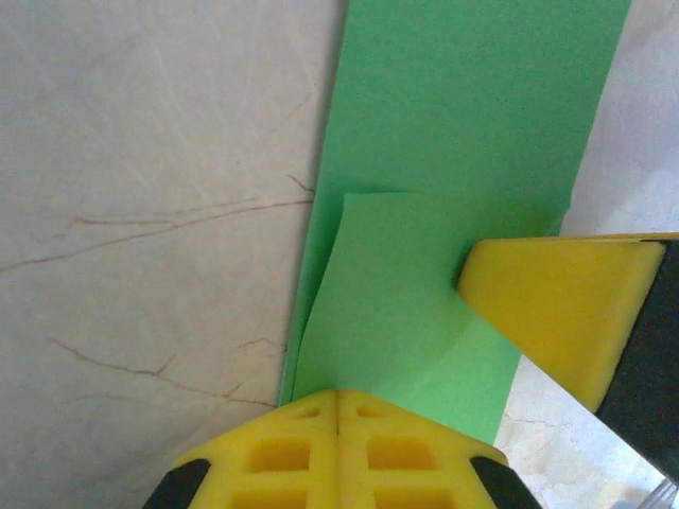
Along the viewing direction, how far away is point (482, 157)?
Approximately 99 mm
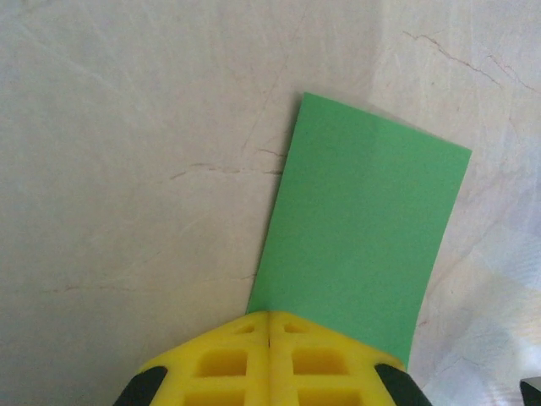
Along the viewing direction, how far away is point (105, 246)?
Approximately 62 mm
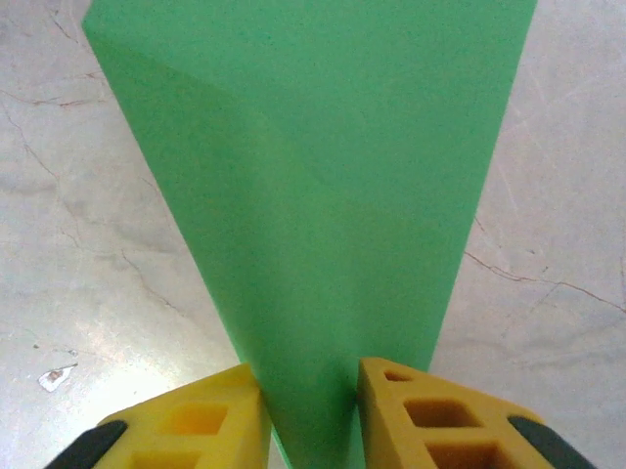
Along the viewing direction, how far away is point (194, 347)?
Approximately 104 mm
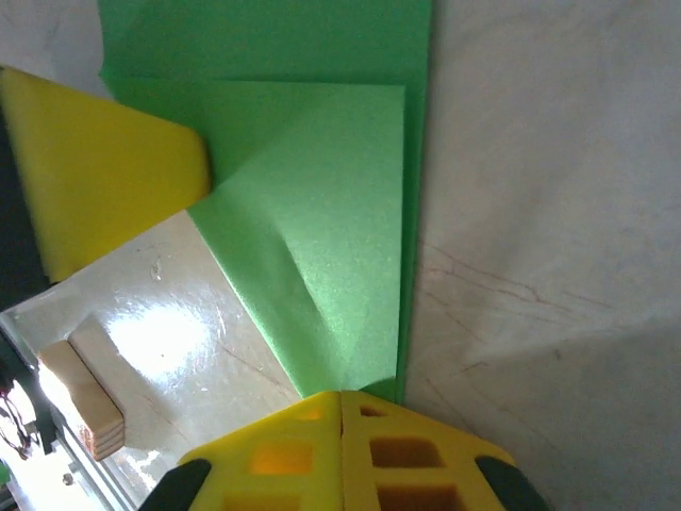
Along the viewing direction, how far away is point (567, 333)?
Approximately 59 mm
